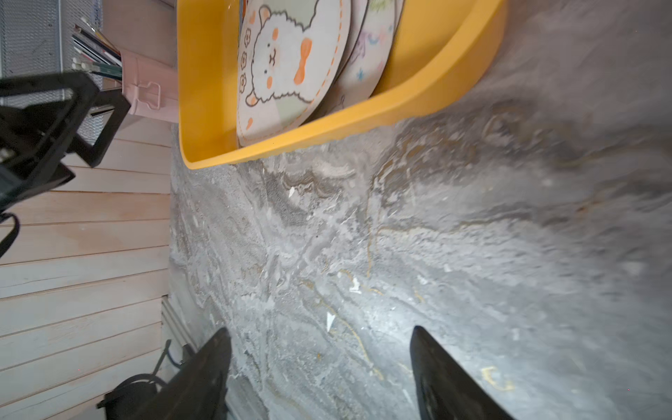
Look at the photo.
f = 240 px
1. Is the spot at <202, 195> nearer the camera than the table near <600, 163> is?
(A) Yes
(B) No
(B)
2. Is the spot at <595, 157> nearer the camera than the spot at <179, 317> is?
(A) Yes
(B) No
(A)
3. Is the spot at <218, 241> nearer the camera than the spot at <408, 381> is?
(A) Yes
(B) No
(B)
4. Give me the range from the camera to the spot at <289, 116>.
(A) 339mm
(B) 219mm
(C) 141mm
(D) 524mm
(B)
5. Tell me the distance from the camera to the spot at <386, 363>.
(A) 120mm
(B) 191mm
(B)
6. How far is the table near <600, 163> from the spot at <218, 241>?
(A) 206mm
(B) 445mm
(B)
